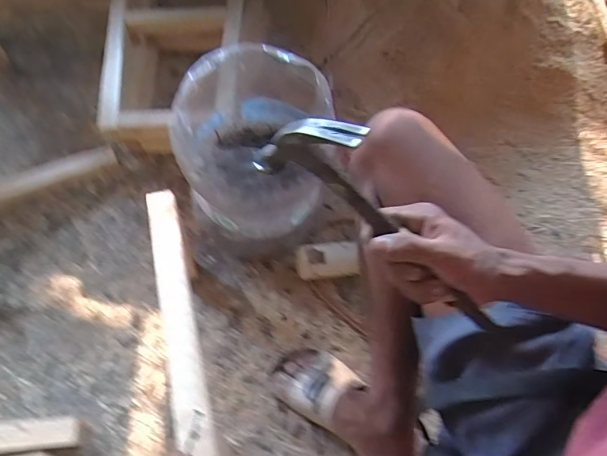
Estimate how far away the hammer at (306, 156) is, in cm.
37.4
